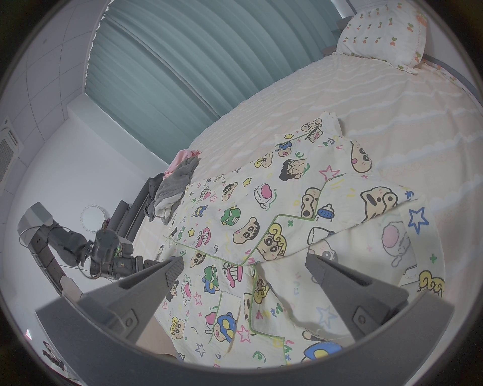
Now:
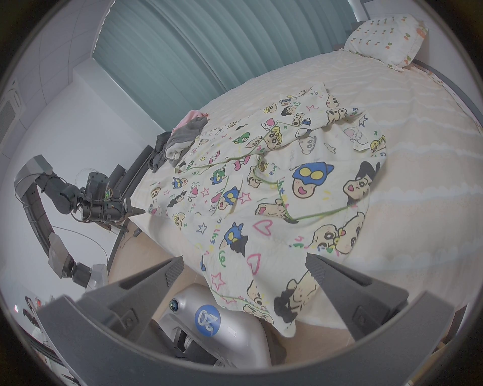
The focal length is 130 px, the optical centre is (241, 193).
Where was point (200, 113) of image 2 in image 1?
[191, 152]
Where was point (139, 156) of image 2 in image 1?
[140, 192]
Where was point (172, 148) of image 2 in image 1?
[160, 205]
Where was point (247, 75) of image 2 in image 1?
[238, 98]
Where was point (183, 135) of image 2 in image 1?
[170, 187]
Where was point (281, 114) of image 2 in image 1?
[281, 176]
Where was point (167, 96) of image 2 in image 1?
[161, 128]
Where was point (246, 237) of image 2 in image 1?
out of view
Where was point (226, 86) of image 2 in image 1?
[218, 112]
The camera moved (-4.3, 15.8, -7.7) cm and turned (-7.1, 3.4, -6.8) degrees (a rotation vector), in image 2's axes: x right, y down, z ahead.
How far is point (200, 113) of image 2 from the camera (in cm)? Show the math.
Same point in image 1: (191, 152)
Lens distortion: too large to triangulate
Estimated depth ≈ 76.9 cm
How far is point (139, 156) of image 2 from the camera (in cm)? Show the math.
Same point in image 1: (140, 192)
Lens distortion: too large to triangulate
Estimated depth ≈ 199.1 cm
